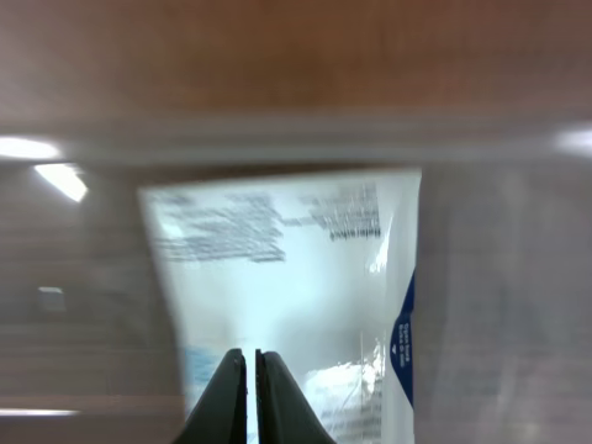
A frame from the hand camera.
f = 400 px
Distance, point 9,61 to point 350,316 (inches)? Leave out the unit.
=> 6.7
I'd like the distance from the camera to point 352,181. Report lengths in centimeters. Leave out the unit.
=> 12.4
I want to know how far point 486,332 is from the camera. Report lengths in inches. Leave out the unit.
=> 7.3
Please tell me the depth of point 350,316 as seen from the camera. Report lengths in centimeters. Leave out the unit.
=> 13.1
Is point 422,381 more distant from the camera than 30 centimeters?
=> no
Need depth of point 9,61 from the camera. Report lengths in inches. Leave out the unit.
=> 6.2
